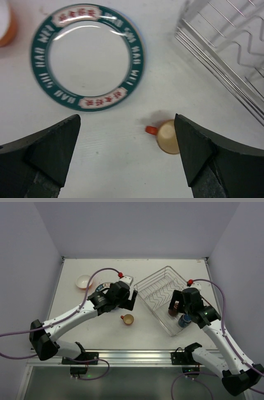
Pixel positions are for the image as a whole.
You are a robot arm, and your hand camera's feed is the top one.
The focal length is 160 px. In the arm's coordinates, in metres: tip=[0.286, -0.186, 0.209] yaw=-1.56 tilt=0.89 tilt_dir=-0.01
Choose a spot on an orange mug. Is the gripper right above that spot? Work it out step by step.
Orange mug: at (167, 136)
Where the gripper would land: (126, 116)
Gap right in the image: about 0.076 m
Gap up in the image: about -0.035 m
Image right, in the arm's axes = (cos(yaw), sin(yaw)) = (cos(-1.56), sin(-1.56)) = (0.011, -1.000)
Image up, in the arm's axes = (-sin(yaw), cos(yaw)) = (1.000, 0.011)
Move = gap right * image right + gap up * image up = 0.076 * (0.011, -1.000) + (-0.035) * (1.000, 0.011) = (-0.034, -0.076) m
Target = tip + move = (0.286, -0.186) + (-0.034, -0.076) = (0.252, -0.262) m
Length of the move = sqrt((-0.034)^2 + (-0.076)^2) = 0.083 m
Lined up (within 0.02 m)? 0.083 >= 0.02, so no
